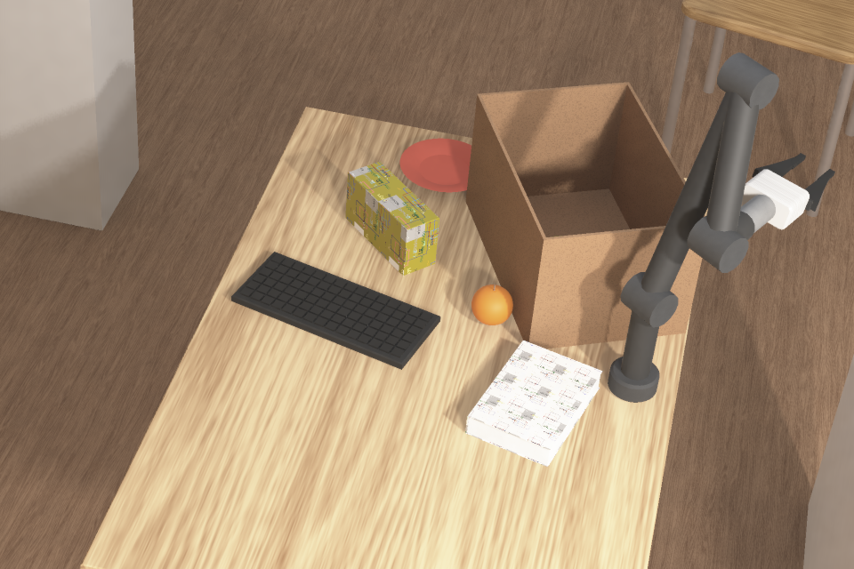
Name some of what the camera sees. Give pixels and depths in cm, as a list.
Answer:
- plate [438, 164]: 313.9 cm
- box [391, 218]: 287.7 cm

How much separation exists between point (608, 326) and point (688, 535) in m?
0.862

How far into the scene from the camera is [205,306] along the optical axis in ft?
12.891

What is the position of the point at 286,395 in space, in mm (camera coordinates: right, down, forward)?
(-208, 164, 2680)

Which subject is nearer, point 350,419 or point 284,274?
point 350,419

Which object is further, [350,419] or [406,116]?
[406,116]

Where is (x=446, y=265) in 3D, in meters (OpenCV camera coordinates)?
(0.031, -0.031, 2.938)

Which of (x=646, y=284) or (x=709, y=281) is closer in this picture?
(x=646, y=284)

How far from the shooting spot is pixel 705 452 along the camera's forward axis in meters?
3.695

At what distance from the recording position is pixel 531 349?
2743 mm

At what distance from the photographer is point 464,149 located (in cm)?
316.5

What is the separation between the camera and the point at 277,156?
4.365m

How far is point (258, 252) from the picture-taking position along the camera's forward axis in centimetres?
292.8

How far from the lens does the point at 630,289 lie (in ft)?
8.608

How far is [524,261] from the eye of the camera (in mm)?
2761

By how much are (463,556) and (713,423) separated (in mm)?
1412

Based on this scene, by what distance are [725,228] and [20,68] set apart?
191.7cm

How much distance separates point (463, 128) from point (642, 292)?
1952 mm
